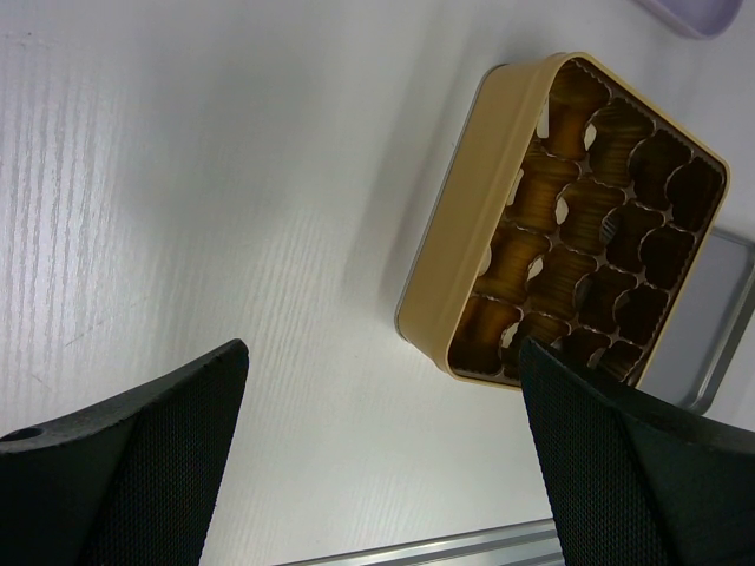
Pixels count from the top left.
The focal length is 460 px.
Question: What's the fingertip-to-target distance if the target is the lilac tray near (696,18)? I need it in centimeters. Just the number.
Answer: 34.9

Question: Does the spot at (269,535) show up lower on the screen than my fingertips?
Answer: yes

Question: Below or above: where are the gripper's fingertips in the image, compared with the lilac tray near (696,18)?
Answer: below

